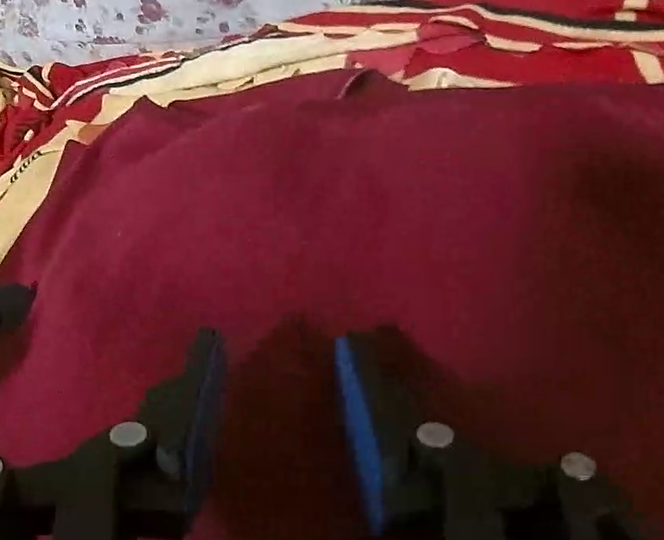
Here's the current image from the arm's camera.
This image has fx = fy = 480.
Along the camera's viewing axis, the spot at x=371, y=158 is 6 inches out.
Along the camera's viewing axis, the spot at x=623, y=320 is 4 inches out.
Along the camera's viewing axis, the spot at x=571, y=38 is 8 inches out.
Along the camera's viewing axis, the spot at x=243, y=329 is 5 inches out.
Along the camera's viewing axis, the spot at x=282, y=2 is 11 inches out.
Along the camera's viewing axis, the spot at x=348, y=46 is 10 inches out.
